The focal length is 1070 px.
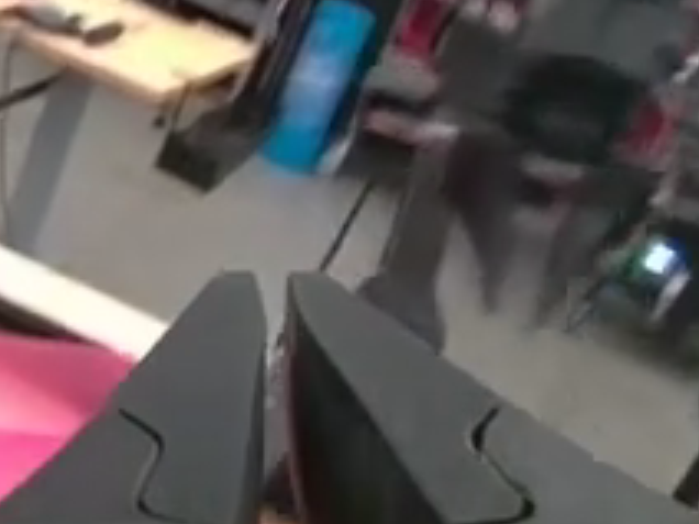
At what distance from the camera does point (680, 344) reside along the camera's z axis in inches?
177.44

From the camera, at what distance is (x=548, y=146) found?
0.508 meters

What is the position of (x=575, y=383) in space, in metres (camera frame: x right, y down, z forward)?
(0.734, 0.396, 3.808)

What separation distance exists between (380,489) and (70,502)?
0.077 feet

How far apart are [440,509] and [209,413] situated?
0.68 inches

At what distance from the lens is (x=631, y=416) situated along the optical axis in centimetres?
375.1

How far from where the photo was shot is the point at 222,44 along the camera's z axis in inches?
98.49

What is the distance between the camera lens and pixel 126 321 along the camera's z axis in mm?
925

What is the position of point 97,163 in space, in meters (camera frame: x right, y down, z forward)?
(-0.906, -0.352, 3.729)

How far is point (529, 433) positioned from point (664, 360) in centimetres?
451.5

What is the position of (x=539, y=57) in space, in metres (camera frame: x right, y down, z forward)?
(0.088, -0.097, 0.516)

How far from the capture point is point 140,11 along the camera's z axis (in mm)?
2403

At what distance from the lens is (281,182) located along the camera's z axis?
174.88 inches

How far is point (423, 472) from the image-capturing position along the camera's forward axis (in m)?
0.070

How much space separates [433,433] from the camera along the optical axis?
74mm

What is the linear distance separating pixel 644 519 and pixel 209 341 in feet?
0.118
